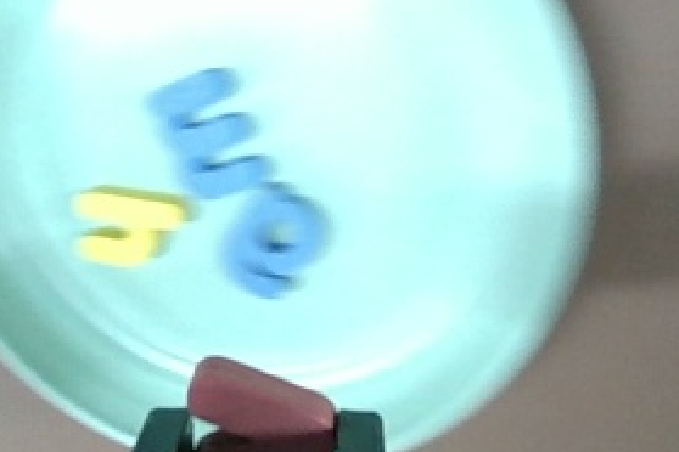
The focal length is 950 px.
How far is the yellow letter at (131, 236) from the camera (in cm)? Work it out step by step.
True size: about 2.4 cm
Endpoints: (131, 190), (131, 266)
Size in the image = 266 - 190 = 76 px
Distance = focal length * true size / size in the image = 950 * 2.4 / 76 = 30.0 cm
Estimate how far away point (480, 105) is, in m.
0.253
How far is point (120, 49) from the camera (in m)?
0.277
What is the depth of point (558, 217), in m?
0.245
